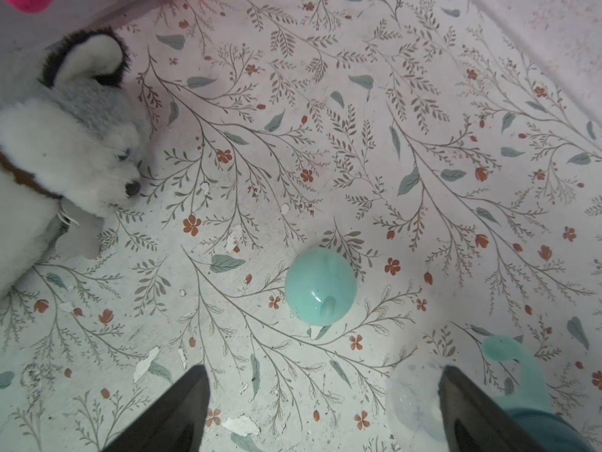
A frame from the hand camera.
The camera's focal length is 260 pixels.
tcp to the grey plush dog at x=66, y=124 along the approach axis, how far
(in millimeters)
134
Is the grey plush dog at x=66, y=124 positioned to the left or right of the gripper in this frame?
left
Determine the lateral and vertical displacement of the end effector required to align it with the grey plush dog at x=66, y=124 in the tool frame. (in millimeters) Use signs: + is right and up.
-184, 68
